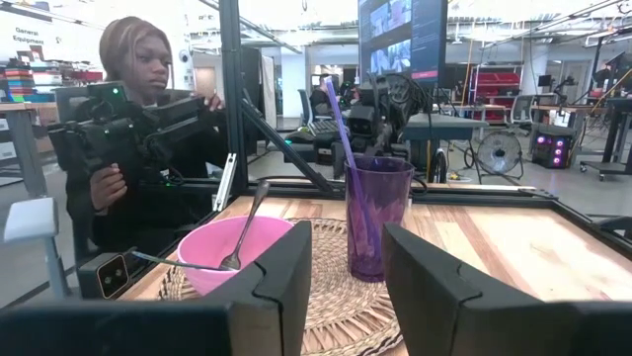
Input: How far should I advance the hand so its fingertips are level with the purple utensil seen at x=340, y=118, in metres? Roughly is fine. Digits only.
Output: 0.29
